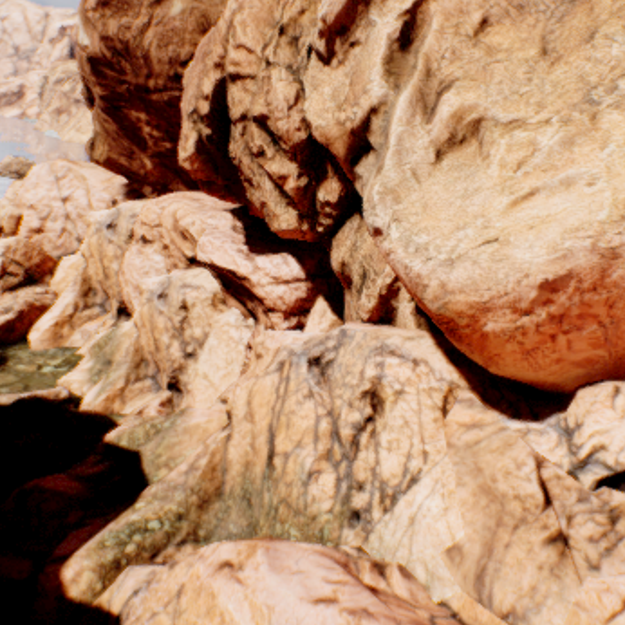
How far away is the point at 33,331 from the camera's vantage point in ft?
128

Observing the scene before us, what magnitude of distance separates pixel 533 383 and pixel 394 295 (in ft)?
17.0

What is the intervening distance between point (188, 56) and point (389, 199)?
65.8 feet

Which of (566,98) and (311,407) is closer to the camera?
(566,98)

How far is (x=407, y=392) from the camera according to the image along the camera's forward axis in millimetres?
15580

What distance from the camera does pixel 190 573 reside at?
13859 mm

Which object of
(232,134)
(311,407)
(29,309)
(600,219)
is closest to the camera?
(600,219)

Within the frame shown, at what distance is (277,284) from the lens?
80.2ft

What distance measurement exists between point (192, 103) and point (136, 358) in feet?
48.2

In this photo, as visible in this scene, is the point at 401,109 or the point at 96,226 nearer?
the point at 401,109

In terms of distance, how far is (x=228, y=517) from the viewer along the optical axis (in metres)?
17.9

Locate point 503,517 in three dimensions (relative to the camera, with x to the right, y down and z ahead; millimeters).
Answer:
(4177, 4398, 12938)

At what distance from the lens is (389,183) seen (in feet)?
45.1

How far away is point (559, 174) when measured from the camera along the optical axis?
13.1 metres

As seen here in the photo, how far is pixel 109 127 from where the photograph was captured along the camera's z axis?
1389 inches

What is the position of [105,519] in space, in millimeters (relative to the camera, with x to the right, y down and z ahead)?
(-5917, 5848, 17784)

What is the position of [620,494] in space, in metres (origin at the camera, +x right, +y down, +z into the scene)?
(7.03, 4.07, 13.30)

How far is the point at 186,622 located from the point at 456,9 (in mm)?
16266

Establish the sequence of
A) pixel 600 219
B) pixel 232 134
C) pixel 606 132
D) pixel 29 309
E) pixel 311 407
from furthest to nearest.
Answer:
1. pixel 29 309
2. pixel 232 134
3. pixel 311 407
4. pixel 606 132
5. pixel 600 219

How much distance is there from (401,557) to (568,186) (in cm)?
954

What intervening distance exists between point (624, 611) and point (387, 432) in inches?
249

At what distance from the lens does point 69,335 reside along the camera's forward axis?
39298 mm

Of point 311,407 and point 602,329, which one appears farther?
point 311,407
